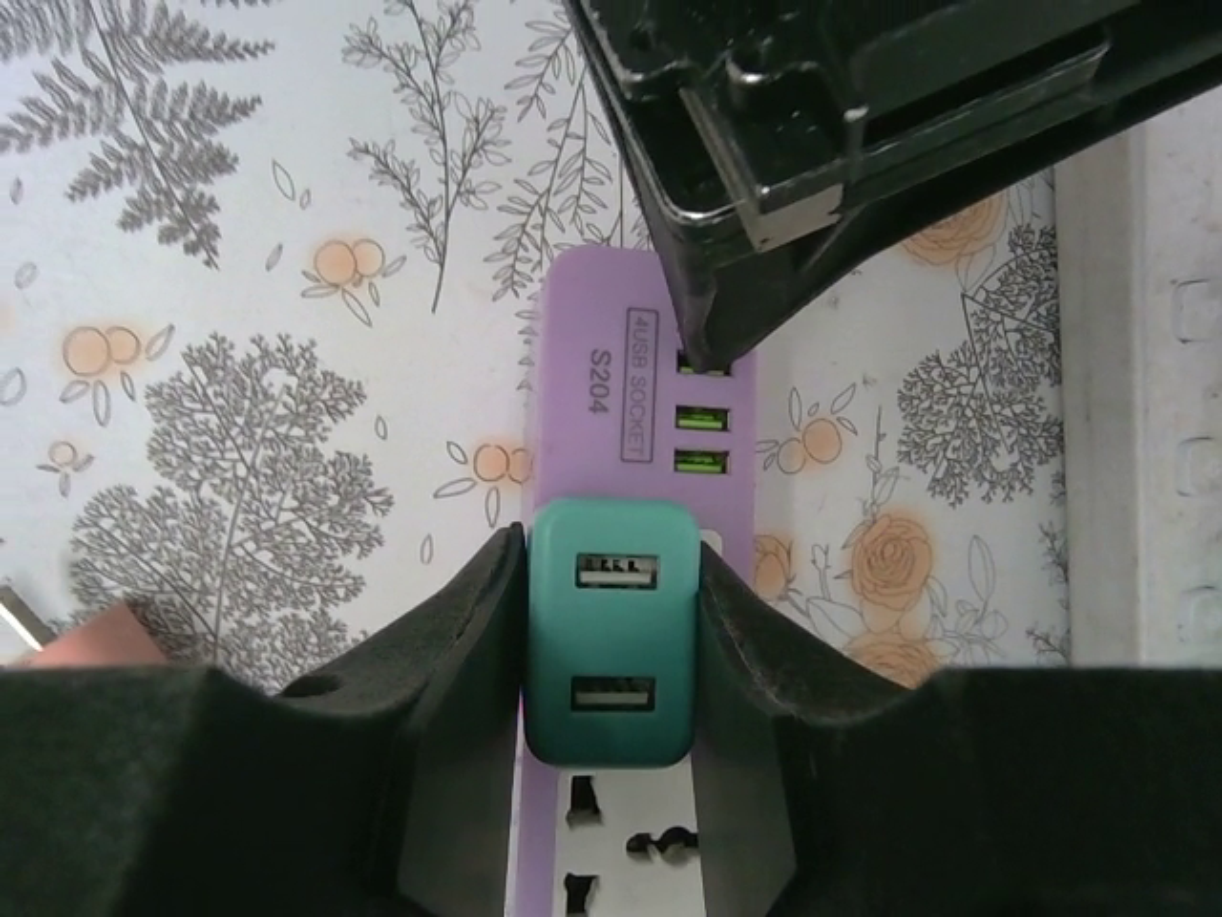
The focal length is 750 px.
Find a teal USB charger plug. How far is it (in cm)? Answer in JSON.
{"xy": [611, 652], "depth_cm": 12.1}
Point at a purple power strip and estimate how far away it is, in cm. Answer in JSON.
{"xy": [575, 325], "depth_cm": 16.0}
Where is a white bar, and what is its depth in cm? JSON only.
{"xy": [1146, 383], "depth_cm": 19.7}
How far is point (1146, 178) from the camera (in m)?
0.190
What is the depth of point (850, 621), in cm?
21.9
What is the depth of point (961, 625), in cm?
22.7
